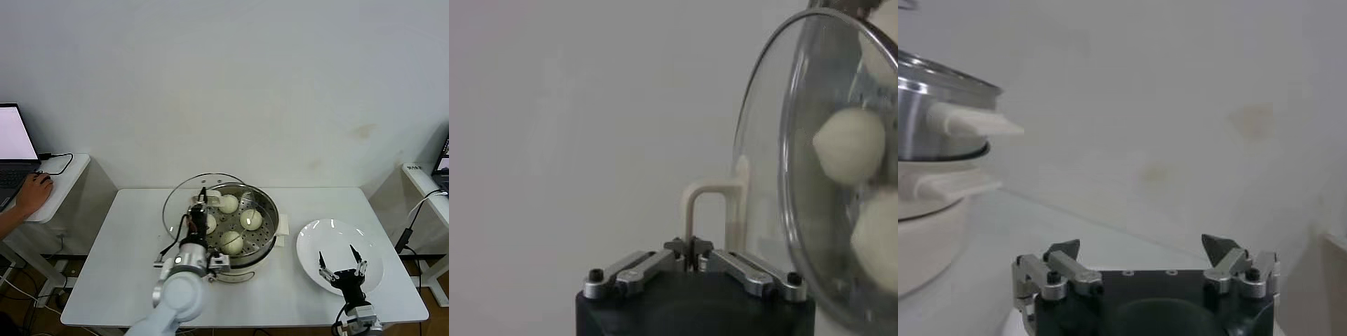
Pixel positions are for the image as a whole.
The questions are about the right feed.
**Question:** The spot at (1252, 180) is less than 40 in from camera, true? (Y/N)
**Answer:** Y

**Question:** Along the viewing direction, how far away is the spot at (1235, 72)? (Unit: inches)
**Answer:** 23.1 in

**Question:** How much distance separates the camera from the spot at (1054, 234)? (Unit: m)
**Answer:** 0.529 m

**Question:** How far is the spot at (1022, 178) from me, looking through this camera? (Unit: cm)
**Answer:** 63.9 cm

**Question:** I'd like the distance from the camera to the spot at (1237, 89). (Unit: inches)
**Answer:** 23.3 in

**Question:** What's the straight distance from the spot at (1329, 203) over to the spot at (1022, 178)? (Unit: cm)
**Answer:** 65.2 cm

